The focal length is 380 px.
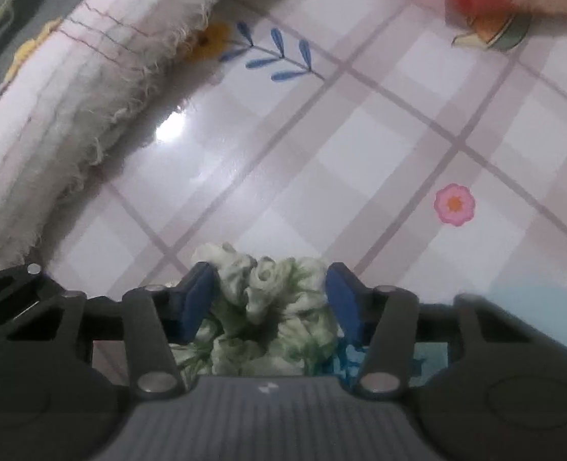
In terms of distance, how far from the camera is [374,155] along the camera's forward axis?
187 millimetres

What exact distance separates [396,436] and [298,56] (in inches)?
8.08

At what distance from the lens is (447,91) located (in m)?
0.184

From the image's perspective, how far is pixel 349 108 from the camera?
195mm

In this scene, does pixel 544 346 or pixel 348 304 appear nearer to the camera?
pixel 544 346

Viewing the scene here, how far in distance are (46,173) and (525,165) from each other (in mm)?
259

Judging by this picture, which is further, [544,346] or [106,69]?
[106,69]

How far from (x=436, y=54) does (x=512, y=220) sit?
0.103m

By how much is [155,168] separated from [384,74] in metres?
0.142

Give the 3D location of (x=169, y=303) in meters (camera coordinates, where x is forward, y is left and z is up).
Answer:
(0.095, 0.029, -0.019)

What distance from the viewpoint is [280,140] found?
0.199 m

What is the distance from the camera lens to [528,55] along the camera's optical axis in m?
0.174

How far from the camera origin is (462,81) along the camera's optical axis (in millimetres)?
182

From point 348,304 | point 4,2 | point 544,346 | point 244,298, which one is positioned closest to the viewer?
point 544,346

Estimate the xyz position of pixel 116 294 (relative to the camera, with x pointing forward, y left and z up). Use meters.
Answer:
(0.203, 0.095, -0.039)

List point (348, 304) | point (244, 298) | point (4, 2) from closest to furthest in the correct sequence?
point (348, 304) → point (244, 298) → point (4, 2)

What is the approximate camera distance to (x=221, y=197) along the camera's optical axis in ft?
0.659

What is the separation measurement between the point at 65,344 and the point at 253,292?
0.082m

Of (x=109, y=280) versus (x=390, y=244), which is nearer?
(x=390, y=244)

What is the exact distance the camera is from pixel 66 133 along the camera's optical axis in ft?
0.590

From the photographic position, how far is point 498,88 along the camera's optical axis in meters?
0.177

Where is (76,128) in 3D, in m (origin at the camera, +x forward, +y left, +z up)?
(0.181, 0.114, 0.054)

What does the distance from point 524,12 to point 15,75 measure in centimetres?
33.7
